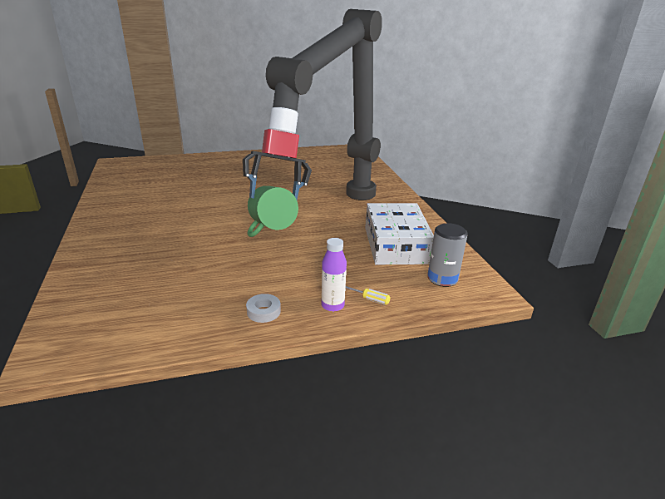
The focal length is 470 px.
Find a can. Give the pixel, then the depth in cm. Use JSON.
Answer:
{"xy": [446, 254], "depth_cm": 95.4}

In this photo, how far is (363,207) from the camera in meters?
1.32

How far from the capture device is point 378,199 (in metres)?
1.38

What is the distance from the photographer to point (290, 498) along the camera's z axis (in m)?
1.47

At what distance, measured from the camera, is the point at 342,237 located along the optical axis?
3.842ft

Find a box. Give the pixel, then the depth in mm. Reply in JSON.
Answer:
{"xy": [398, 234], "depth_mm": 1045}

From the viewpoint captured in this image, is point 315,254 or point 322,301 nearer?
point 322,301

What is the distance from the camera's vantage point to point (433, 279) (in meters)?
1.00

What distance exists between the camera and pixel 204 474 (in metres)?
1.53

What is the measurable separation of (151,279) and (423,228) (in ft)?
1.98

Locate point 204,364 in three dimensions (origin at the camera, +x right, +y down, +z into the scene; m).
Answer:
(-0.217, 0.195, 0.796)

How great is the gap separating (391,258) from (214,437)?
3.392 feet

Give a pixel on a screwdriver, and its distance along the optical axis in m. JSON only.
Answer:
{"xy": [373, 295], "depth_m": 0.934}

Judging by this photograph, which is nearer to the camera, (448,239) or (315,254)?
(448,239)

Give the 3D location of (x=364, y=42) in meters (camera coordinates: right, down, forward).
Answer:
(0.077, -0.495, 1.127)

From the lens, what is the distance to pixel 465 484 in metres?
1.53

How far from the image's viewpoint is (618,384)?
6.329ft

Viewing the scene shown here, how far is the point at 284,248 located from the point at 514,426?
47.06 inches

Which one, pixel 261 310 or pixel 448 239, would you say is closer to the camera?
pixel 261 310

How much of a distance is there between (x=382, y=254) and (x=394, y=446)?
909mm
